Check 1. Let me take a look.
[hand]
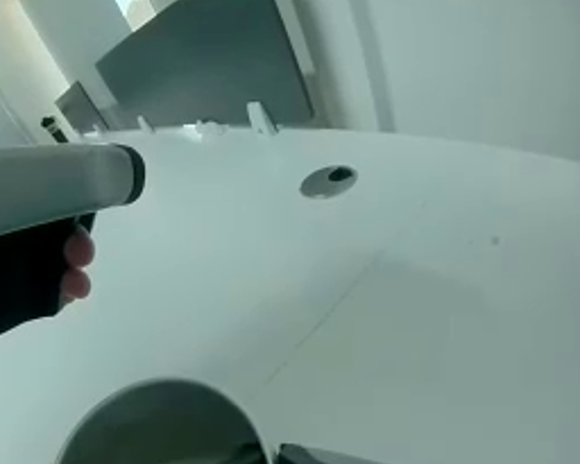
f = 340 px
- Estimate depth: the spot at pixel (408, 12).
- ~16.0 in
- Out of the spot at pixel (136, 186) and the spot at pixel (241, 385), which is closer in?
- the spot at pixel (136, 186)
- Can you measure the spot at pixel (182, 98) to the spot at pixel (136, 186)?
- ~26.5 in
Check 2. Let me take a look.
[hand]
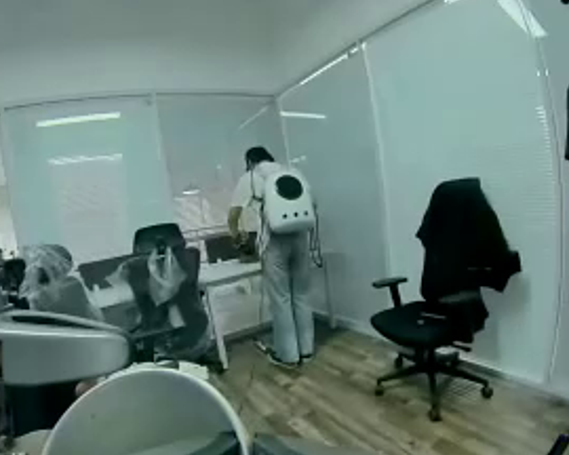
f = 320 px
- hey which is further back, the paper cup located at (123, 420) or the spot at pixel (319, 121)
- the spot at pixel (319, 121)
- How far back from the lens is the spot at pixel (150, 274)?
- ~70.9 in
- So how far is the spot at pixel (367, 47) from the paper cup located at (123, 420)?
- ~103.6 in
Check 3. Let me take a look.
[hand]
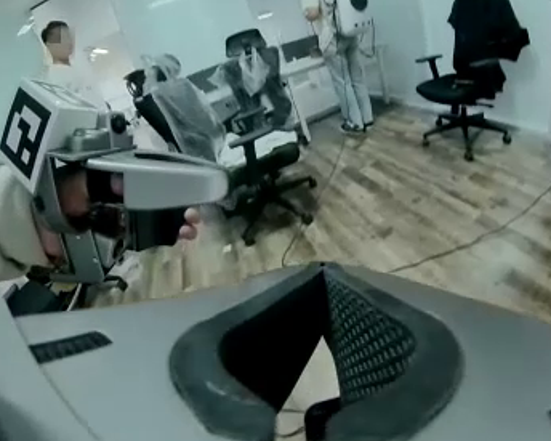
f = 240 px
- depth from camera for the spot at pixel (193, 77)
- ~85.8 in
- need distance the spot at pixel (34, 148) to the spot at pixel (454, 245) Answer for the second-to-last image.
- ~118.1 in
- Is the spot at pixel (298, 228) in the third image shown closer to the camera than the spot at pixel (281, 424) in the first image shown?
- no
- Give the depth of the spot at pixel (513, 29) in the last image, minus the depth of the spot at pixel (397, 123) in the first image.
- 6.9 in
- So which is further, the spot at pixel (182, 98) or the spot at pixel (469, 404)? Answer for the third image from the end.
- the spot at pixel (182, 98)
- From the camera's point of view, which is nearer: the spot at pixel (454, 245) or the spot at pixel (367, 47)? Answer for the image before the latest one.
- the spot at pixel (454, 245)
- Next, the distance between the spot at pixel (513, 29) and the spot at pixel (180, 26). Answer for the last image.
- ~110.9 in
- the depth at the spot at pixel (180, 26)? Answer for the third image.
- ~73.5 in
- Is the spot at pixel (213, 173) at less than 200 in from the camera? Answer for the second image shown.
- yes
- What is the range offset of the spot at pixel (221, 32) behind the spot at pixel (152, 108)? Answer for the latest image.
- ~34.9 in
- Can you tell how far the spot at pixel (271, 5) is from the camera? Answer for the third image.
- ~75.1 in
